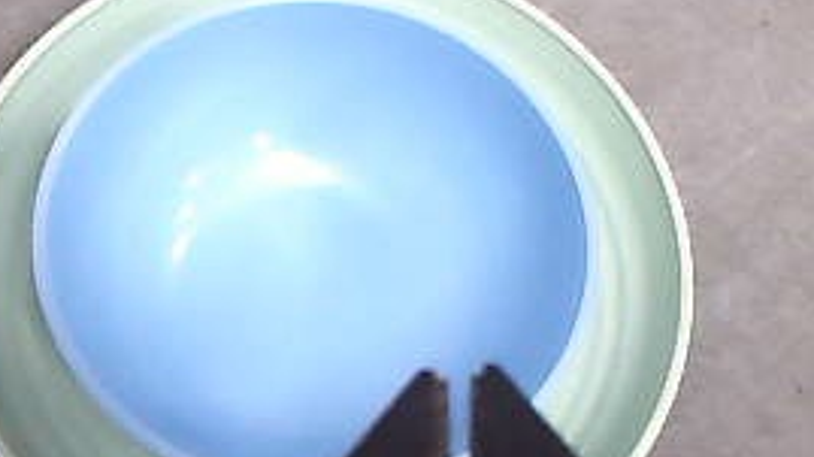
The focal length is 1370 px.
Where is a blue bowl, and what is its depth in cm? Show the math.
Position in the image: (307, 201)
Edges: (57, 347), (547, 122)
Span in the image = √((547 − 57)² + (347 − 122)²) = 539 px
True span ≈ 14.3 cm
Depth = focal length × true span ÷ span in the image = 1370 × 14.3 ÷ 539 = 36.3 cm
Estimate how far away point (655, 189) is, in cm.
41.1
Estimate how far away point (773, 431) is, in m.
0.39
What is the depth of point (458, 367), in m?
0.38
